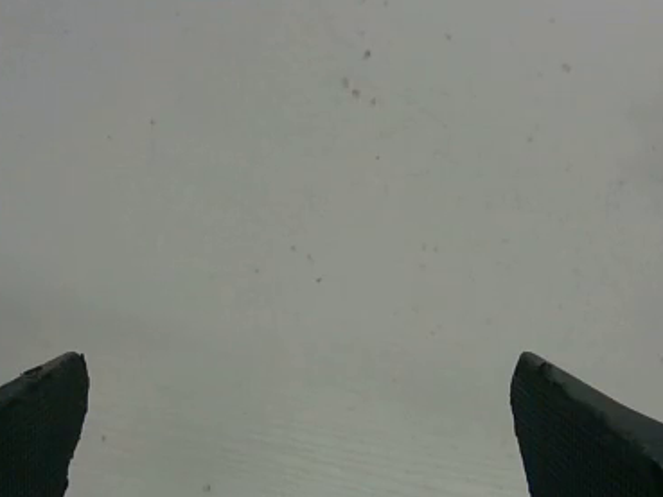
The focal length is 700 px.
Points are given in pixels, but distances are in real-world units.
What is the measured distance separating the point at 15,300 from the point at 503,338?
0.294 m

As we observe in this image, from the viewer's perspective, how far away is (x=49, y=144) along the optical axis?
43.4 centimetres

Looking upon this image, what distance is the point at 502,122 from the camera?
1.703 feet

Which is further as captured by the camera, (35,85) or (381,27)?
(381,27)

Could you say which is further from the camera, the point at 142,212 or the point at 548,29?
the point at 548,29

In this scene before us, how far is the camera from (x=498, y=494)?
0.401m

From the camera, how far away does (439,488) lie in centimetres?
39.4

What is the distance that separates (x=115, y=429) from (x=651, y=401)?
333 mm

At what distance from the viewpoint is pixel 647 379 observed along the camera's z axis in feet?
1.492

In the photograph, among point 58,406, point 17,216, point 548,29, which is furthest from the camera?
point 548,29

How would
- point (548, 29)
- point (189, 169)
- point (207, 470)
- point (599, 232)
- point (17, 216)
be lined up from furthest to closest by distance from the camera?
1. point (548, 29)
2. point (599, 232)
3. point (189, 169)
4. point (17, 216)
5. point (207, 470)

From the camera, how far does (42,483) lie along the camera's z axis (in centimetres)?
12.5

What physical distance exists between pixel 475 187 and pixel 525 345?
11.6cm

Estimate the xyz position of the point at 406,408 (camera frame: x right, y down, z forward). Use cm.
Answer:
(4.5, 9.5, 41.1)

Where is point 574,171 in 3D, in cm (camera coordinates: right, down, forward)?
(17.7, -5.6, 51.5)

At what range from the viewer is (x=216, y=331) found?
1.334 feet

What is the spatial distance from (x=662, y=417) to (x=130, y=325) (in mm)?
338

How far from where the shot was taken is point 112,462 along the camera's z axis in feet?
1.195

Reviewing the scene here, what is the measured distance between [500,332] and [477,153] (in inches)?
5.28

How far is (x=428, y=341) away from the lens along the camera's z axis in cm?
43.2

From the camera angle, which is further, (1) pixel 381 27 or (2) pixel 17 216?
(1) pixel 381 27

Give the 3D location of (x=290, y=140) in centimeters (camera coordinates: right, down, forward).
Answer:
(-2.8, -7.1, 47.3)

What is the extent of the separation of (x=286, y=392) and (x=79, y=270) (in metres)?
0.139
